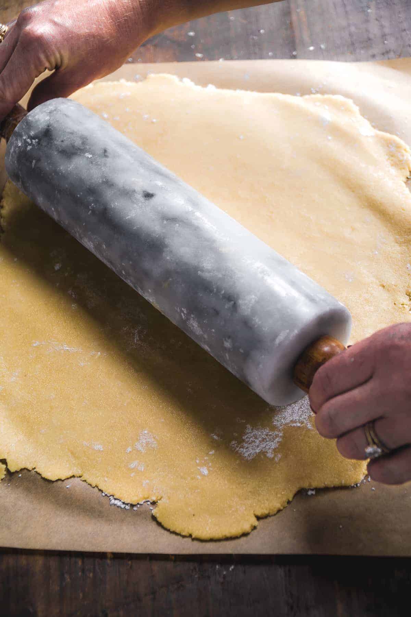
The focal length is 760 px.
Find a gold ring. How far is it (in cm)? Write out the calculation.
Position in the image: (374, 442)
Edges: (367, 422), (378, 456)
Apparent size = √((378 - 367)² + (456 - 422)²) = 36 px
True size ≈ 1.8 cm
Depth = focal length · true size / apparent size = 760 · 1.8 / 36 = 38.0 cm
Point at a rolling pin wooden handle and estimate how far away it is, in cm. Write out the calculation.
Position in the image: (315, 360)
Edges: (295, 384), (333, 338)
Apparent size = √((333 - 295)² + (384 - 338)²) = 60 px
True size ≈ 3.2 cm
Depth = focal length · true size / apparent size = 760 · 3.2 / 60 = 40.5 cm
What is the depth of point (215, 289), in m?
0.426
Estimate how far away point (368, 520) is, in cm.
42.4
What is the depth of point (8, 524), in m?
0.433
